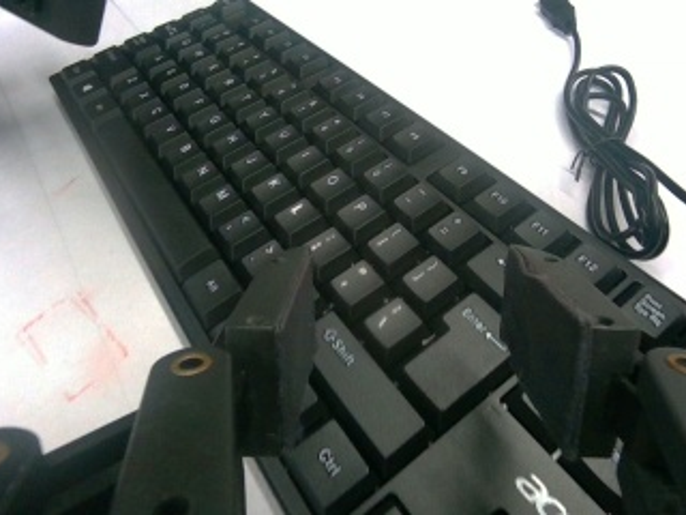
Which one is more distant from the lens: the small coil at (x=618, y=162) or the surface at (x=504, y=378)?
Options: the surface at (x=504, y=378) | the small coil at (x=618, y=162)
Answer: the small coil at (x=618, y=162)
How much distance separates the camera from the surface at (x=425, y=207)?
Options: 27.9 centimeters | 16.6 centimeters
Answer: 16.6 centimeters
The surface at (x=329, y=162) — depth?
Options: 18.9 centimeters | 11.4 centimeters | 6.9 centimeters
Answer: 18.9 centimeters
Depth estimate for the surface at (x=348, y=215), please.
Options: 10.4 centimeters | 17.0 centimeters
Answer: 17.0 centimeters
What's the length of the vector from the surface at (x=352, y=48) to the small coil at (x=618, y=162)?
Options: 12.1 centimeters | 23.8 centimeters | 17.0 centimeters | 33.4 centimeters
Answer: 17.0 centimeters
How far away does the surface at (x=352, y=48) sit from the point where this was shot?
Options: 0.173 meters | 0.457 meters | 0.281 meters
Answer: 0.281 meters
